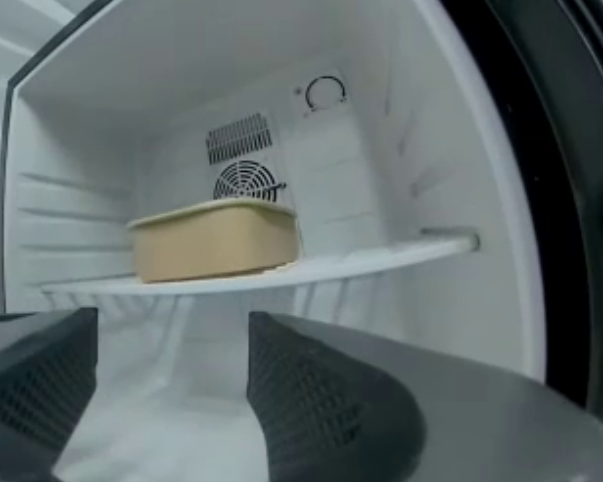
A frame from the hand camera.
Q: Is the surface at (247,304) nearer to the camera than the surface at (247,224), or the other way round?
A: the surface at (247,224)
Q: what depth is the surface at (200,145) at
A: 371 millimetres
Q: Give me the depth of the surface at (220,439).
A: 319 millimetres
Q: what depth is the surface at (425,194) at
A: 237 millimetres
Q: Tell me the distance from the camera to the surface at (257,298).
A: 361 millimetres
Q: What depth would a depth sensor at the camera report for the surface at (59,118)?
A: 255 millimetres
